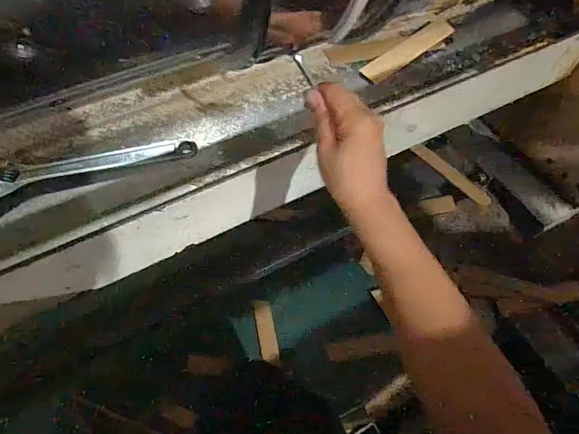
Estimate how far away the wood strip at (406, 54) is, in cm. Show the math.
Opposite edges: (365, 78), (450, 24)
Actual span ~ 16.5 cm
Span in the image = sqrt((450 - 365)**2 + (78 - 24)**2) = 101 px
Focal length ~ 410 px
Depth = focal length * actual span / span in the image = 410 * 16.5 / 101 = 67.0 cm
